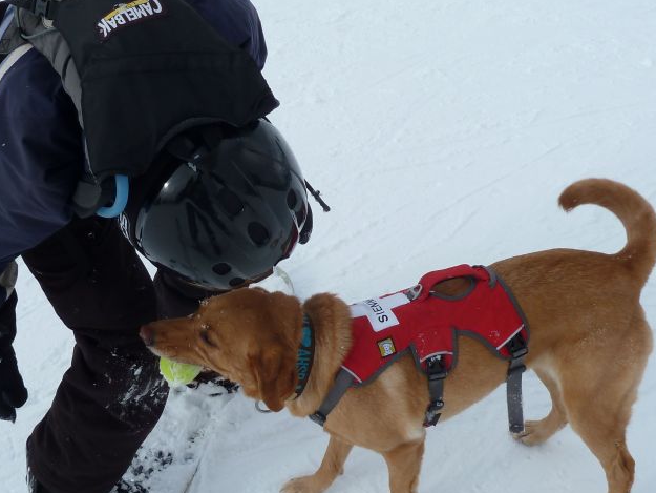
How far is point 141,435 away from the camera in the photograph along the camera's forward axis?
2688 millimetres

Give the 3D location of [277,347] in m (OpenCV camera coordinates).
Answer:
(-0.18, 0.36, 2.47)

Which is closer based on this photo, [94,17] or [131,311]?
[94,17]

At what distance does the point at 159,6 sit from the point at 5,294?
1170 mm

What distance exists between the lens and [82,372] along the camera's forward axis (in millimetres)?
2588

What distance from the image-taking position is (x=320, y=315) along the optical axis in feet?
9.04

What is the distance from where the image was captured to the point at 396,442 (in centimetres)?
275

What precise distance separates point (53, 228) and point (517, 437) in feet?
7.52

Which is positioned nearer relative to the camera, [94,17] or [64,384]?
[94,17]

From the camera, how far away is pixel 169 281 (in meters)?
3.20

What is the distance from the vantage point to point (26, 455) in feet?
9.24

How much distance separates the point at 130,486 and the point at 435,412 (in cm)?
133

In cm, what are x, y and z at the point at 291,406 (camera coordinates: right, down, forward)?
(-15, 64, 278)

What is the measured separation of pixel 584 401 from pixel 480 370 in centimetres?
42

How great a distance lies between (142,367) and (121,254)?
0.45 metres

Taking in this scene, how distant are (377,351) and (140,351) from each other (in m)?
0.93

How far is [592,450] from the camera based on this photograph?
2.91 m

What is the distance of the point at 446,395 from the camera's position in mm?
2824

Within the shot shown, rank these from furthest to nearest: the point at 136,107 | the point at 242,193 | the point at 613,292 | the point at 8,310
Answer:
the point at 613,292 > the point at 8,310 > the point at 242,193 > the point at 136,107

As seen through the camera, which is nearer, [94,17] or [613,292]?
[94,17]

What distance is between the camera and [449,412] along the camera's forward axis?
9.49 feet

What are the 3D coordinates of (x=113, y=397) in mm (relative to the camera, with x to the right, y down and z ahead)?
(-813, 573, 2570)

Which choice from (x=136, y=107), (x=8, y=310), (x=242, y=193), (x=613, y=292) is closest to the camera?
(x=136, y=107)
